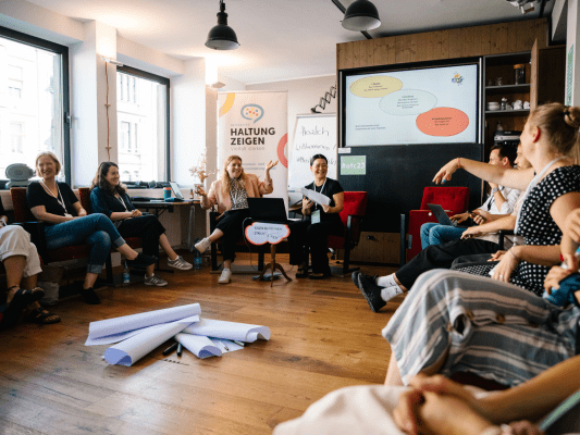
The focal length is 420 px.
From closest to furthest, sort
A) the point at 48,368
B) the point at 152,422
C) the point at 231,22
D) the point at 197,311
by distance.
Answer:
the point at 152,422 < the point at 48,368 < the point at 197,311 < the point at 231,22

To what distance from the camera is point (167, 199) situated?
5159 mm

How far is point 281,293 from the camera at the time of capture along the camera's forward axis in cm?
366

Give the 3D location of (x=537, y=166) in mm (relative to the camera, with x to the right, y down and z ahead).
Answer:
(848, -174, 1418)

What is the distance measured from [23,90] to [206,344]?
3.99 m

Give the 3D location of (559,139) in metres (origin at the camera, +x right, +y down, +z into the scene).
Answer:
(0.89, -0.26, 1.37)

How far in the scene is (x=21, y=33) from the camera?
454 cm

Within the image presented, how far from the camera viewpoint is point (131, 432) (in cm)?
150

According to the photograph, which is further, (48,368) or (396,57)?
(396,57)

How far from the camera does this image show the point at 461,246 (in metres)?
2.68

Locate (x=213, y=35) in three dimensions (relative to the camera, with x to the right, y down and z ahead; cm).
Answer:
(-73, -174, 399)

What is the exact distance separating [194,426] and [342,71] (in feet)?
16.0

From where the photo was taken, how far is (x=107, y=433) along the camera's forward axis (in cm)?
149

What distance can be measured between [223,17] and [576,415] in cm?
424

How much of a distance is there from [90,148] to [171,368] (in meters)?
3.71

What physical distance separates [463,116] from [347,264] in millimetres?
2293

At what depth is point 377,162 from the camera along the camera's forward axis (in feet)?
17.2

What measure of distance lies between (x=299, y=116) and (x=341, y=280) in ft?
12.8

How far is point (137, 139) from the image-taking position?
20.0 ft

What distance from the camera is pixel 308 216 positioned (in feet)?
14.6

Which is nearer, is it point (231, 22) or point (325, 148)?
point (231, 22)

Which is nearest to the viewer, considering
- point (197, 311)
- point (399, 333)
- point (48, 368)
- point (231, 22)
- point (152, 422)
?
point (399, 333)
